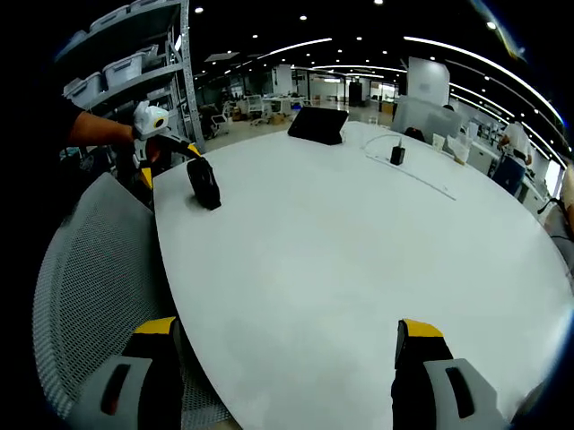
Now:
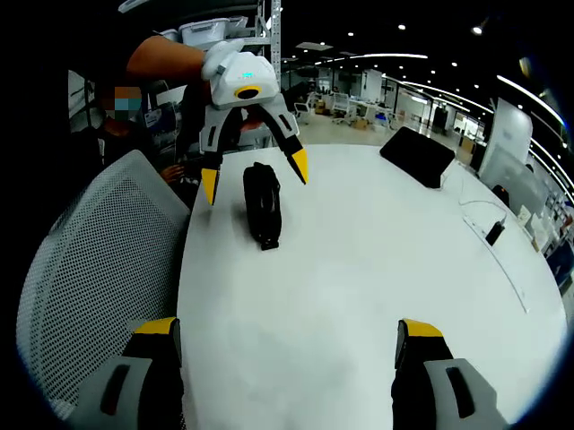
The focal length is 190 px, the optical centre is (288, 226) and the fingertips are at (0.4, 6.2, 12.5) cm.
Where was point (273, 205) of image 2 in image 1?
[211, 179]
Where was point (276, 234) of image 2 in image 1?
[218, 197]
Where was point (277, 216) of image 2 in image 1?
[216, 187]
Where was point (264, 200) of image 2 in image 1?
[204, 176]
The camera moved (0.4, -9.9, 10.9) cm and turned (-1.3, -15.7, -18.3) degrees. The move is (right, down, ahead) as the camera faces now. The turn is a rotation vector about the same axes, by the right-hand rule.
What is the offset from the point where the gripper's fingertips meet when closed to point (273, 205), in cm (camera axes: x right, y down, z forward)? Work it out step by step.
Same point in image 1: (211, 179)
Lens distortion: too large to triangulate
Depth ≈ 24.7 cm
Right of the camera = (x - centre x) × depth / focal length = (273 - 288) × 24.7 / 190 = -1.9 cm
Down from the camera = (y - centre y) × depth / focal length = (205 - 226) × 24.7 / 190 = -2.7 cm
From the fingertips = (right, down, depth) - fingertips = (-1.9, -2.7, 24.7) - (0.4, 6.2, 12.5) = (-2.3, -8.9, 12.2) cm
Between the fingers? no
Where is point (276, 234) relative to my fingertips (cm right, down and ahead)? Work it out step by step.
Same point in image 1: (218, 197)
Lens distortion: too large to triangulate
Depth ≈ 25.3 cm
Right of the camera = (x - centre x) × depth / focal length = (276 - 288) × 25.3 / 190 = -1.6 cm
Down from the camera = (y - centre y) × depth / focal length = (234 - 226) × 25.3 / 190 = 1.1 cm
From the fingertips = (right, down, depth) - fingertips = (-1.6, 1.1, 25.3) - (0.4, 6.2, 12.5) = (-2.0, -5.1, 12.8) cm
Between the fingers? no
